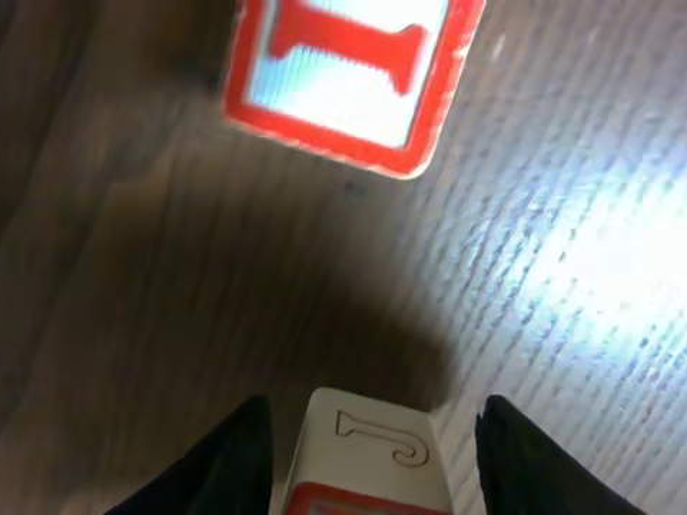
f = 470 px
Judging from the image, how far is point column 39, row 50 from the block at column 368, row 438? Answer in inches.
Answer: 3.9 inches
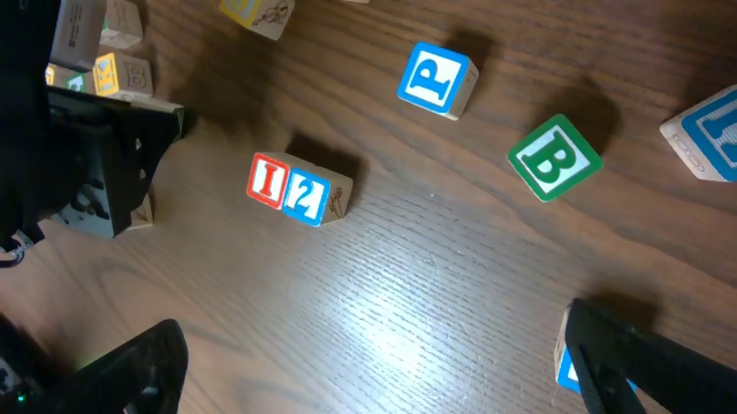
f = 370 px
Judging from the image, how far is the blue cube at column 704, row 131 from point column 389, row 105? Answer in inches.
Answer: 5.8 inches
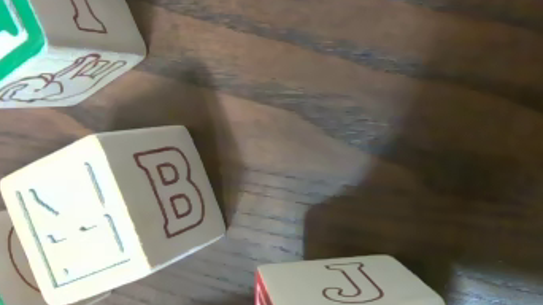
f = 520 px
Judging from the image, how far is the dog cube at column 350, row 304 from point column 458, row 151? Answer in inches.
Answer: 1.6 inches
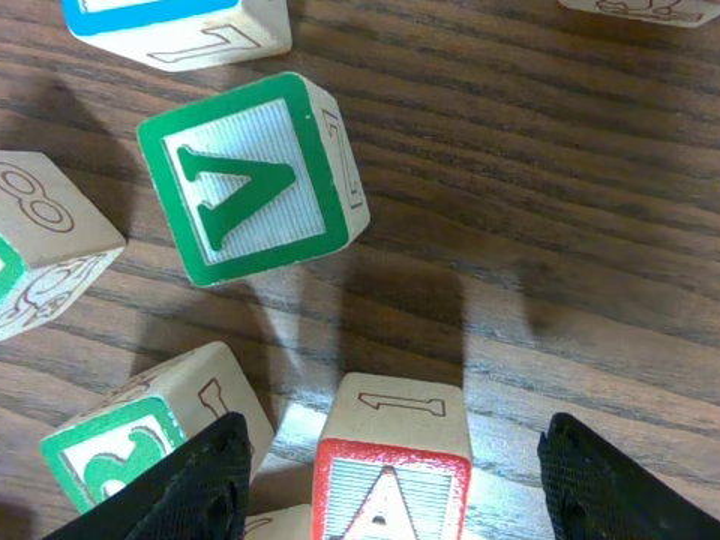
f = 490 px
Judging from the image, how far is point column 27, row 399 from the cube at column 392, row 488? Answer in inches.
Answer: 4.1 inches
